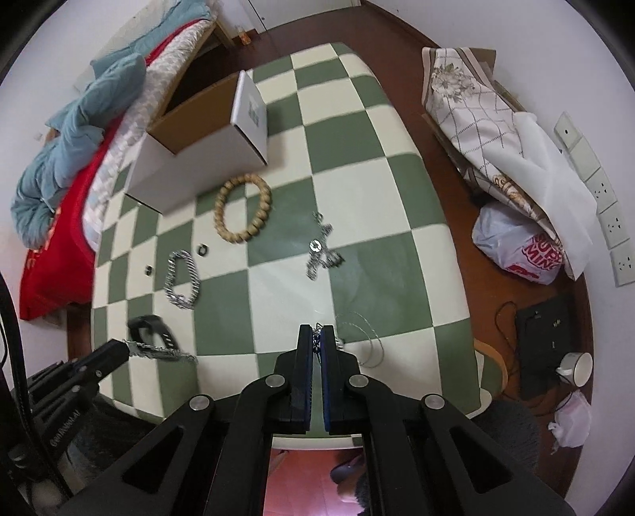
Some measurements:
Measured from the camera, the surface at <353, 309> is 0.19m away.
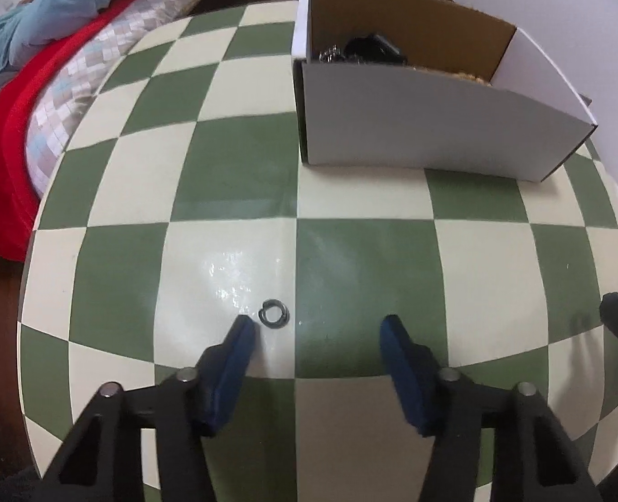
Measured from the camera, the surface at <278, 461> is 0.11m away.
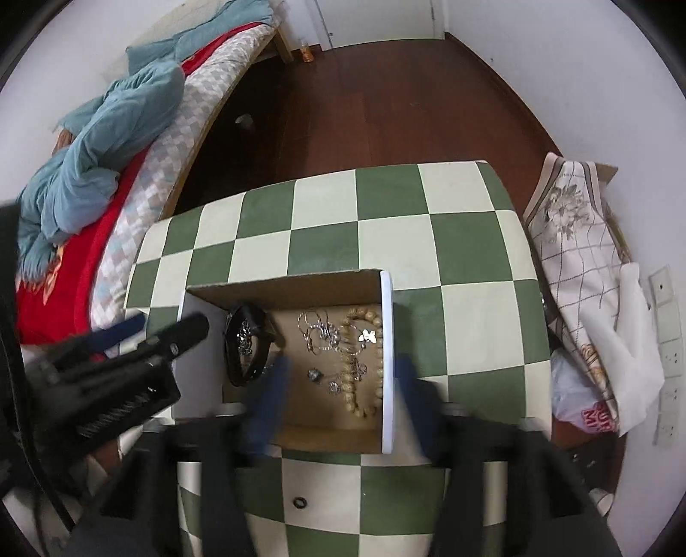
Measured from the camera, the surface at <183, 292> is 0.21m away.
